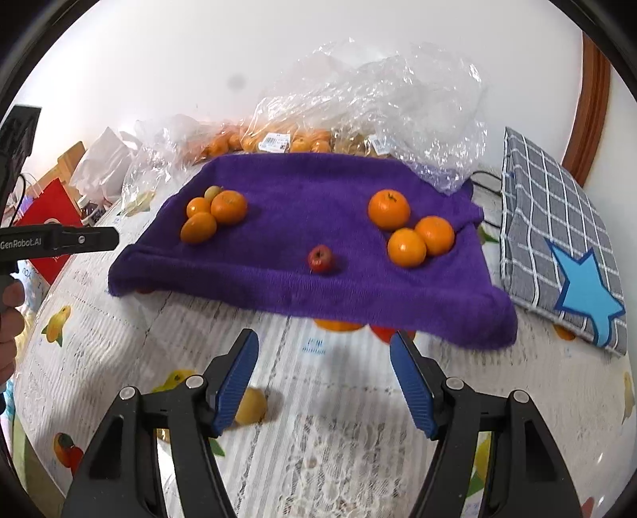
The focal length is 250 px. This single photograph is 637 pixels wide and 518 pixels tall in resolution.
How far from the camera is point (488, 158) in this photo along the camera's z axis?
0.39m

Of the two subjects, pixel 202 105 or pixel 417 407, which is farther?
pixel 202 105

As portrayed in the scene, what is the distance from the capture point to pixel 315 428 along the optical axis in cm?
13.4

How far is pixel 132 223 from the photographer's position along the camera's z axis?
286mm

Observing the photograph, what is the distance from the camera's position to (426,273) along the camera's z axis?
0.20m

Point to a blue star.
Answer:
[589,291]

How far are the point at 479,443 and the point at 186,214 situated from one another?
1.190 feet

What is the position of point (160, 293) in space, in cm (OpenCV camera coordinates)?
(-16.2, 2.2, 20.5)

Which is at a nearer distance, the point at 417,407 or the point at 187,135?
the point at 417,407

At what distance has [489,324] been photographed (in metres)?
0.15

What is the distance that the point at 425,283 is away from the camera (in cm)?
19.5

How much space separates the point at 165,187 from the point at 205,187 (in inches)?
4.81

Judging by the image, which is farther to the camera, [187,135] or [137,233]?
[187,135]

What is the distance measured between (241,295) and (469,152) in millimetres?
292

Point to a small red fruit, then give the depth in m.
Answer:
(319,258), 0.196 m

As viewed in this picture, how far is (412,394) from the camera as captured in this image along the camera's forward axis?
0.265 ft

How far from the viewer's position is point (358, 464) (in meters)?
0.12

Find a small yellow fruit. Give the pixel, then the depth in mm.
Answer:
[251, 407], 128 mm

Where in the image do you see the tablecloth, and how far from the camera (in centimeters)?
[358, 438], 12.8 centimeters

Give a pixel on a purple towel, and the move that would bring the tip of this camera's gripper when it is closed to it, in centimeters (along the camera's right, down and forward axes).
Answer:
[311, 179], offset (-1.7, -15.6, 17.9)

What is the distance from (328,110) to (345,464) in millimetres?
457

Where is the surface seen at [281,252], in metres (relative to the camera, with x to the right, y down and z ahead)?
(-0.039, -0.018, 0.228)
